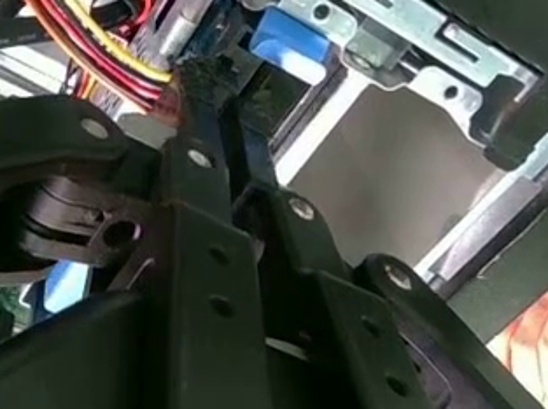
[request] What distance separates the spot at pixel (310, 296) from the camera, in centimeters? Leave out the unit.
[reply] 10.3
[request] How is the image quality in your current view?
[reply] The image is somewhat soft and grainy, with the black gripper in front looking quite dark.
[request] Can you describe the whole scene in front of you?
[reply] My black gripper fills much of the foreground and reaches toward what looks like the inside of an electronic device. Around it are silver metal frame parts with holes, a bright blue piece, and a bundle of red, yellow, black and orange wires. A flat grey area framed by metal edges lies to the right.
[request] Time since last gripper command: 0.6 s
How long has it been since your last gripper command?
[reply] 0.6 s
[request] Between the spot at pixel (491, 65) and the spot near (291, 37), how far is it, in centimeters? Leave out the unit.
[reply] 4.0
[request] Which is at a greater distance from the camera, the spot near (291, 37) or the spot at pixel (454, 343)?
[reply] spot near (291, 37)
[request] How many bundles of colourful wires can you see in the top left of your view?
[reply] One bundle
